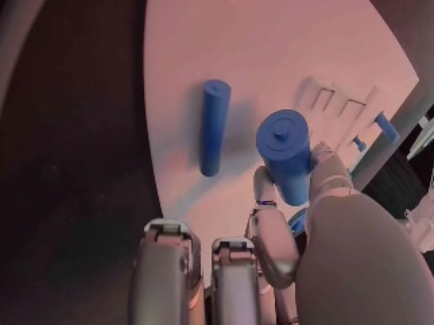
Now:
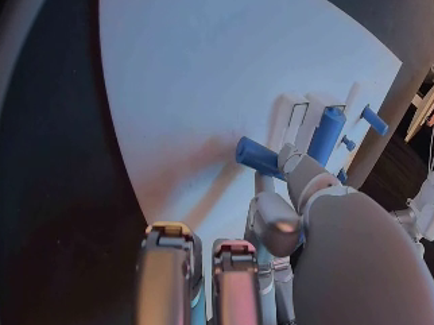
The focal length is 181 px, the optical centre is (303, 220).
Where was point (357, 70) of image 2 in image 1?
[379, 75]
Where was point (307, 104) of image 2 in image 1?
[333, 92]
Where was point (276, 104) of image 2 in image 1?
[304, 84]
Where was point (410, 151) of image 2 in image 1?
[409, 169]
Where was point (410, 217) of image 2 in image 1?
[406, 227]
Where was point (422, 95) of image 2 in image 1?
[429, 117]
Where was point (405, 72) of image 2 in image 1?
[419, 89]
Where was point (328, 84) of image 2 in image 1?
[352, 79]
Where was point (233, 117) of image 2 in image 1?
[262, 85]
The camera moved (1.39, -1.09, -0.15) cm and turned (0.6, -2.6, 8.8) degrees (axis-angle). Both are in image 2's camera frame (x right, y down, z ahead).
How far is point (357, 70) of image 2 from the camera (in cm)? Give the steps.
In image 1: (379, 75)
Lens distortion: too large to triangulate
Estimated depth ≈ 17.7 cm
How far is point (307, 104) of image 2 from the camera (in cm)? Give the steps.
In image 1: (333, 92)
Lens distortion: too large to triangulate
Estimated depth ≈ 13.6 cm
